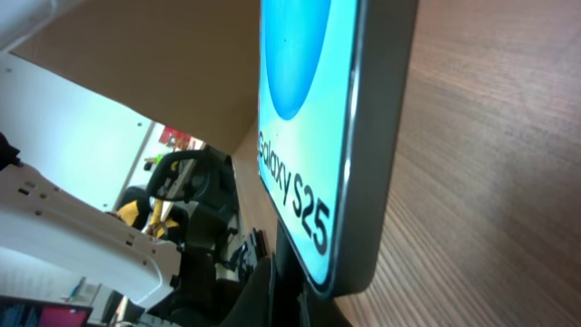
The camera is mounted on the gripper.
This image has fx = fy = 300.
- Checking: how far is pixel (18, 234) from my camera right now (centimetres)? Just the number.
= 25.5
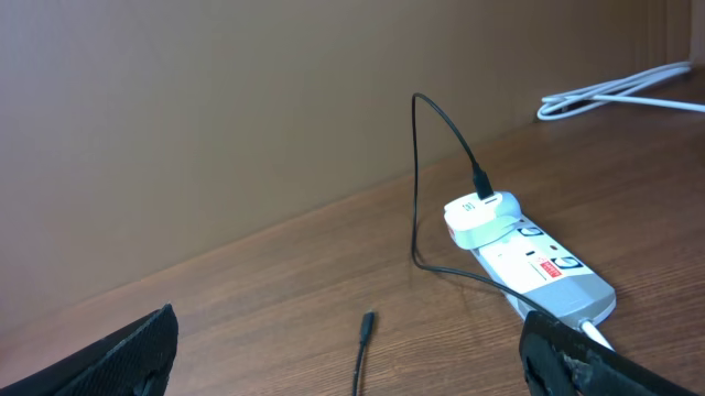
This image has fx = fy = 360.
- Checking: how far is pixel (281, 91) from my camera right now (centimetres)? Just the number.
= 56.6
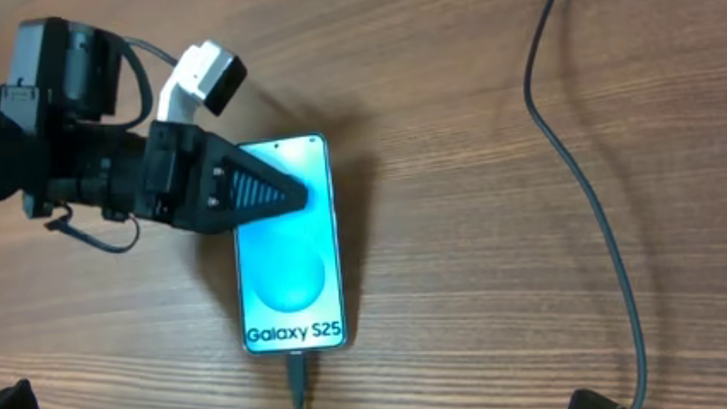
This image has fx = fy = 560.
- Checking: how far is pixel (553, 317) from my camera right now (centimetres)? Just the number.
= 31.8
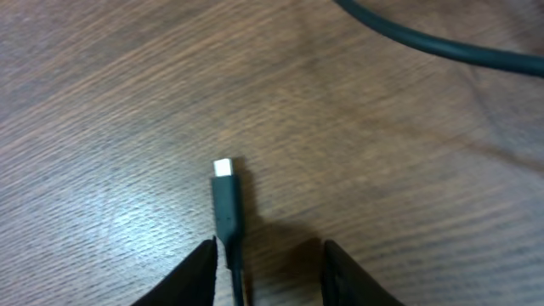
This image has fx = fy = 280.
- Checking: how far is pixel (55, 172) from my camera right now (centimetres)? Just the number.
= 12.7
